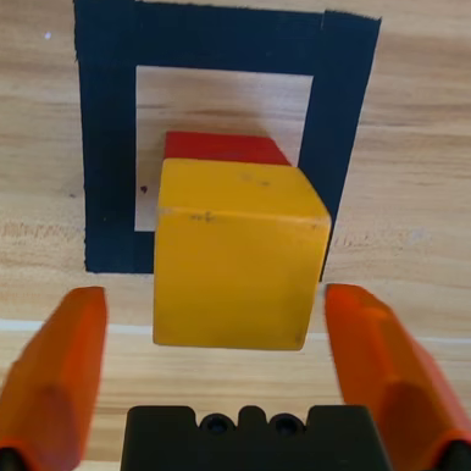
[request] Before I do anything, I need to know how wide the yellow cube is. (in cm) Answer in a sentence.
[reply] My estimate is 4.0 cm.
